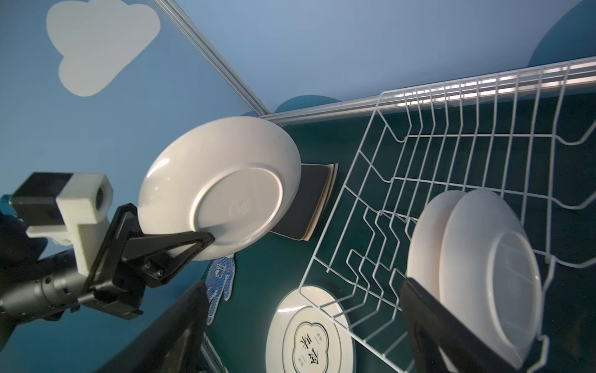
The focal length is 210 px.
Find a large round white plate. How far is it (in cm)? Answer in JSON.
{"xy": [220, 185], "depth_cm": 22.4}
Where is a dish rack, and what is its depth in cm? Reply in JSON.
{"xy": [497, 132], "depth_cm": 39.9}
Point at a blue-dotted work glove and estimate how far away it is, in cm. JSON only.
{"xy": [220, 275], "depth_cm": 65.8}
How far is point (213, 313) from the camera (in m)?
0.595
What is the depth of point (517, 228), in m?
0.238
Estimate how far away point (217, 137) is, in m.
0.213
